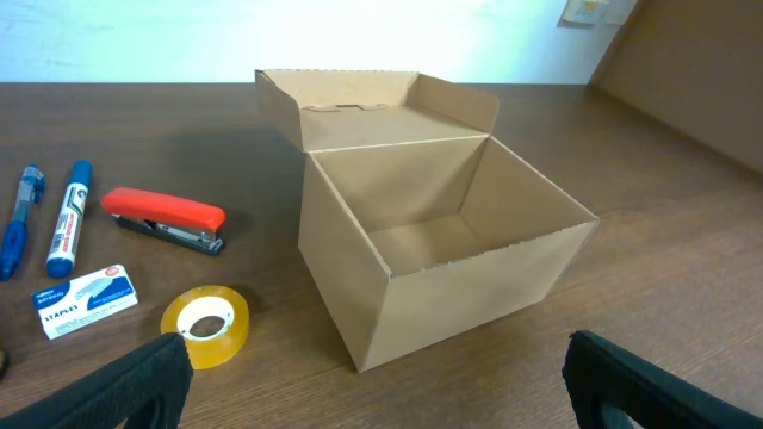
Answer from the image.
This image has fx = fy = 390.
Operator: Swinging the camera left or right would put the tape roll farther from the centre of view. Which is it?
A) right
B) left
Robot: A) right
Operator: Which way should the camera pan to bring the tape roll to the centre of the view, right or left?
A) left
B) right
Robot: A) left
